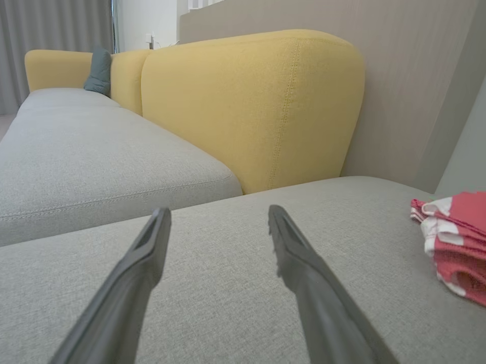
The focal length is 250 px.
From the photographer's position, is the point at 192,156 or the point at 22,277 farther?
the point at 192,156

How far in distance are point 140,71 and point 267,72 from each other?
3.667ft

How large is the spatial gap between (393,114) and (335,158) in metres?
0.18

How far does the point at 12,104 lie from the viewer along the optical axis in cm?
255.7

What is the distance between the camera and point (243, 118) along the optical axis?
65.8 centimetres

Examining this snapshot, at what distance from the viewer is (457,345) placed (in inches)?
7.75

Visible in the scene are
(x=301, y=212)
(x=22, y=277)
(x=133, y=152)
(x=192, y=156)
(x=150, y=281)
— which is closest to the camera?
(x=150, y=281)

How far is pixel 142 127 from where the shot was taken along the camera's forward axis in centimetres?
86.7

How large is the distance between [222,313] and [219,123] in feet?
2.06

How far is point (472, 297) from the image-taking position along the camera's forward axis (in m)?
0.24

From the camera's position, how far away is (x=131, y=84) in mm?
1464

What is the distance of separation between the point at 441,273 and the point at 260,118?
0.46 metres

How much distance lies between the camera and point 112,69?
1831mm

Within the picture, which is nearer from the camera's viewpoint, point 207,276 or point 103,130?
point 207,276

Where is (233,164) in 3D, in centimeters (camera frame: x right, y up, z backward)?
(-2.6, 5.0, -71.0)

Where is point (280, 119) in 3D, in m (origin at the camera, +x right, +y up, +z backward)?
(0.084, 0.142, -0.583)

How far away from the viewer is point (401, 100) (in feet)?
2.16

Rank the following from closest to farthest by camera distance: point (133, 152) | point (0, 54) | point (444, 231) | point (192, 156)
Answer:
point (444, 231)
point (133, 152)
point (192, 156)
point (0, 54)

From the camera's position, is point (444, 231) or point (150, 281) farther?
point (444, 231)

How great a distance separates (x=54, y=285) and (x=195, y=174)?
39.3cm

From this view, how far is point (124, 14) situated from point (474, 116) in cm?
303.0

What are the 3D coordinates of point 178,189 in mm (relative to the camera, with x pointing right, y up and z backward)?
(-138, -17, -522)

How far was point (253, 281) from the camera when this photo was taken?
0.744 feet
